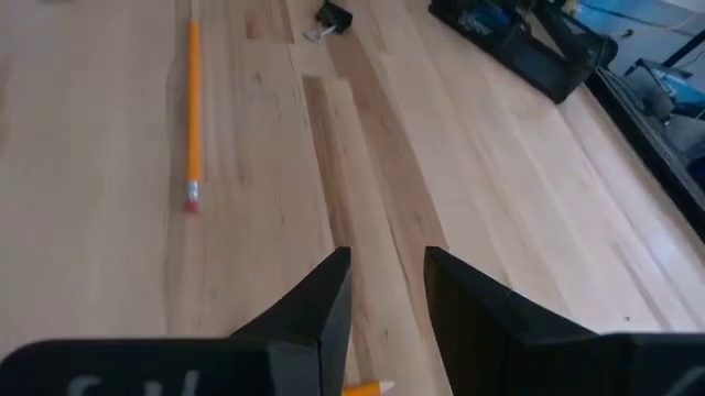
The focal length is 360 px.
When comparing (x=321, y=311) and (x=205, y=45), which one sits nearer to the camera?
(x=321, y=311)

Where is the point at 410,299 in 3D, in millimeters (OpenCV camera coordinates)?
(32, 66, 231)

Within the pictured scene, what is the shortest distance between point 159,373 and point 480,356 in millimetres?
55

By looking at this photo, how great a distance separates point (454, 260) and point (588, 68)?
1.416ft

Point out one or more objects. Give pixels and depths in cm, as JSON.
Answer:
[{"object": "binder clip", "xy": [328, 18], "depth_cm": 35.4}]

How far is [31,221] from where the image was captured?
0.183m

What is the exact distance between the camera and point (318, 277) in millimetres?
82

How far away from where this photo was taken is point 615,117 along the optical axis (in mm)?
454

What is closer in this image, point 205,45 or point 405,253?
point 405,253

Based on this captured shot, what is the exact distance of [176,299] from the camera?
186mm

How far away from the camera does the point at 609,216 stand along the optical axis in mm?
348

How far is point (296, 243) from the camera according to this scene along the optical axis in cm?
22.6

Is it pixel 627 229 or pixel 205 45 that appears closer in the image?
pixel 205 45

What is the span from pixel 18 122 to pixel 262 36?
0.188 meters

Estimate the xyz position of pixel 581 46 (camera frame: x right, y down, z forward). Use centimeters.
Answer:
(30.3, -20.8, 48.7)

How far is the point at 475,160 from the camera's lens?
32.5 centimetres

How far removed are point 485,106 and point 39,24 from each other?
1.245 feet

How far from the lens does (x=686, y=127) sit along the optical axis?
2417mm
